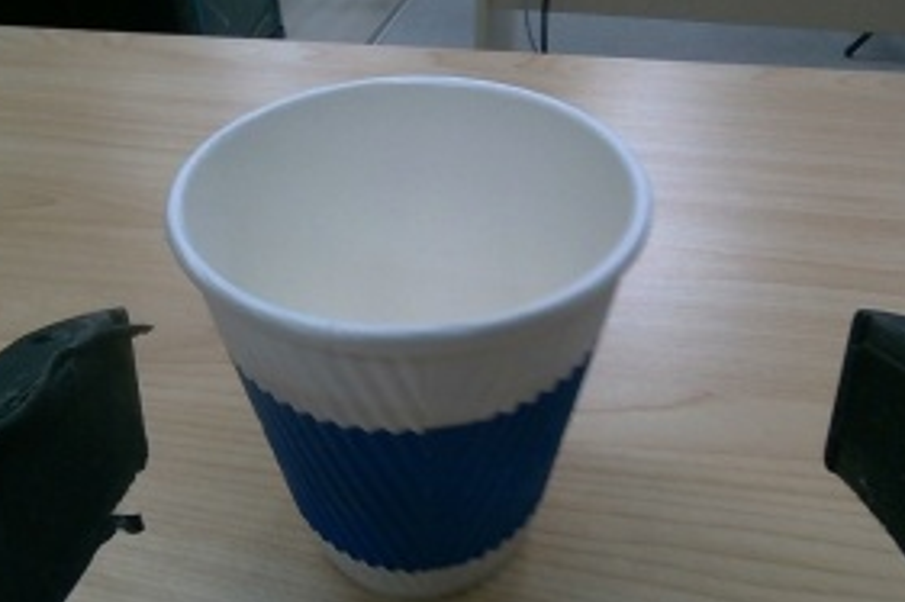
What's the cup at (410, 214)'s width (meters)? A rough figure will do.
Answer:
0.07 m.
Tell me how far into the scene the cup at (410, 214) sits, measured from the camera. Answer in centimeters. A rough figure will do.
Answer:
16 cm.
